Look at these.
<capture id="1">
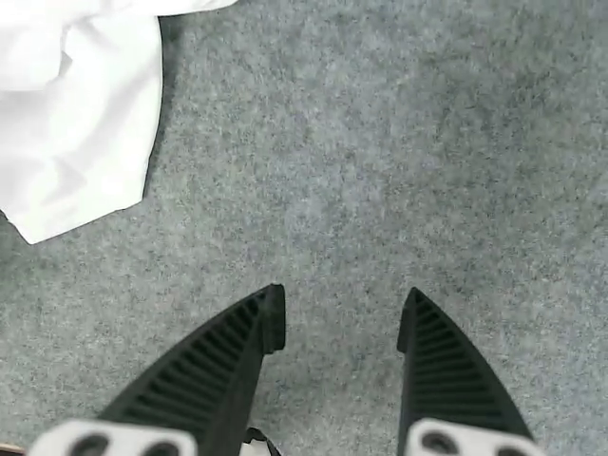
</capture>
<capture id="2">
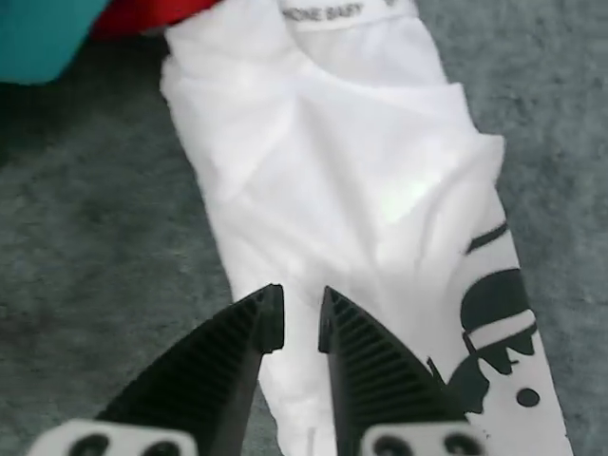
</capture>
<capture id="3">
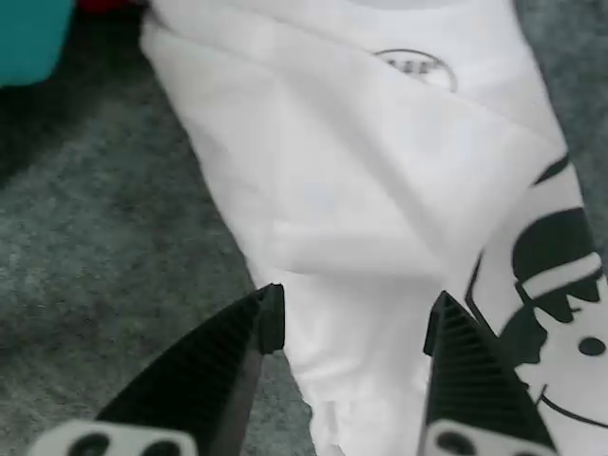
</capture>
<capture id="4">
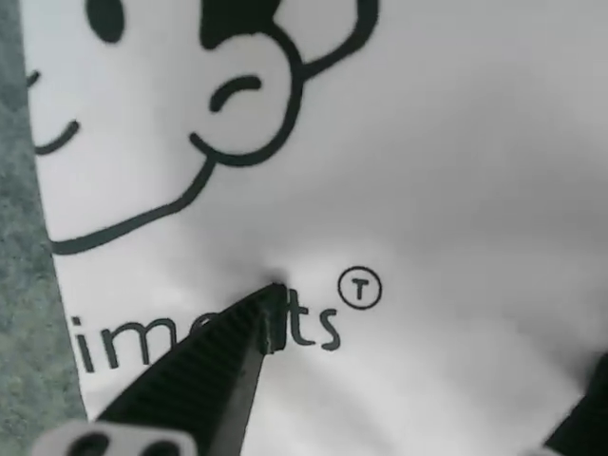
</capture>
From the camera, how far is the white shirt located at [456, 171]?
0.121 m.
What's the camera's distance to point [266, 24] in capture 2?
0.146 m.
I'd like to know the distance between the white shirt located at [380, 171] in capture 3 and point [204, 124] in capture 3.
0.064 m.
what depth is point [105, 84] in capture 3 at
0.145 m.
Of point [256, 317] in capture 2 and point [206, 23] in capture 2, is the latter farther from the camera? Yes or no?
Yes.
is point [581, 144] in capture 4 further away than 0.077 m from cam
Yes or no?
Yes.
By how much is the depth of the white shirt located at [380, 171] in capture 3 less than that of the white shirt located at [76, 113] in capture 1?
0.071 m.
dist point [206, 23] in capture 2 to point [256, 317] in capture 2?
0.100 m.
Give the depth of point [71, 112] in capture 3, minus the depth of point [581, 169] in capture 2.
-0.036 m.
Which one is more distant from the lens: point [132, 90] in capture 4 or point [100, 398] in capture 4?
Point [100, 398] in capture 4.
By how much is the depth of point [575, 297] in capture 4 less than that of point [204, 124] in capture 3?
0.021 m.
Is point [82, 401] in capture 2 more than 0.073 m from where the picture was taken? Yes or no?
Yes.
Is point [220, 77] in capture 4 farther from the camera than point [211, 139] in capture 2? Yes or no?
No.
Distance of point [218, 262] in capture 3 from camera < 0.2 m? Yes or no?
Yes.
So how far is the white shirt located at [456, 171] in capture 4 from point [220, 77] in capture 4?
0.073 m.
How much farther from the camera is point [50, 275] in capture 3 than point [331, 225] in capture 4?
0.038 m.
